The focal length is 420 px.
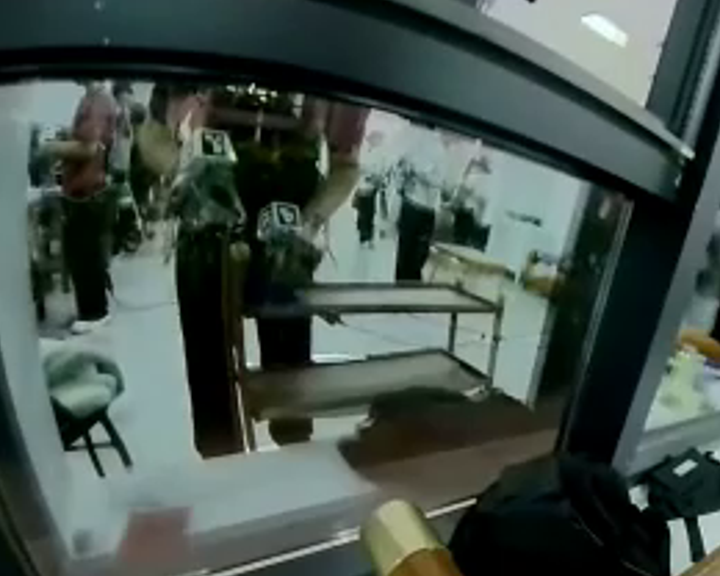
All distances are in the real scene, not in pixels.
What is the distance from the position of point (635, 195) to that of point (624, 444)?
0.439 meters

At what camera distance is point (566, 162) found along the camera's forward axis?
0.512 m

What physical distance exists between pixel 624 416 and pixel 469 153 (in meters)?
0.488

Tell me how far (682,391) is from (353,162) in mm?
1526

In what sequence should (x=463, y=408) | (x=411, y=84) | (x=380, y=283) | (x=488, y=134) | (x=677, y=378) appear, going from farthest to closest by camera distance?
(x=677, y=378) > (x=463, y=408) > (x=380, y=283) > (x=488, y=134) > (x=411, y=84)

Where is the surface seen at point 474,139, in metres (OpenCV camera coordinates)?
(0.122, -0.180, 0.509)

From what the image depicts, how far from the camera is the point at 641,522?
1.834 feet

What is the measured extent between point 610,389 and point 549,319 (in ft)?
0.550

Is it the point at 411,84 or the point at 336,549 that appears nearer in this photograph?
the point at 411,84

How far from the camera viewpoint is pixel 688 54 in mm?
498

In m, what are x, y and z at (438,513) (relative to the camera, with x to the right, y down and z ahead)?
(0.107, 0.375, 0.648)

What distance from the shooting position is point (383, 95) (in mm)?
411

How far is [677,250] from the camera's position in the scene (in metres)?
0.526

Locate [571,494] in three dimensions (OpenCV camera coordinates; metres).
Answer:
(0.297, 0.306, 0.522)

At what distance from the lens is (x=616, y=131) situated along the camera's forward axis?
18.94 inches

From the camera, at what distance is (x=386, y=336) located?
23.57 inches

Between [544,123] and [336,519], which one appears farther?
[336,519]

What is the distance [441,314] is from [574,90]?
33.7cm

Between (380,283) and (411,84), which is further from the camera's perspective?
(380,283)

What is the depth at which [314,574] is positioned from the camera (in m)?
0.533

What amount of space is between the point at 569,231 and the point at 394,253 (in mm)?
279

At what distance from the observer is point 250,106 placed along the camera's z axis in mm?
468

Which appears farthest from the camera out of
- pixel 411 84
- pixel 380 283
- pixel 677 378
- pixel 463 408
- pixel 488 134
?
pixel 677 378
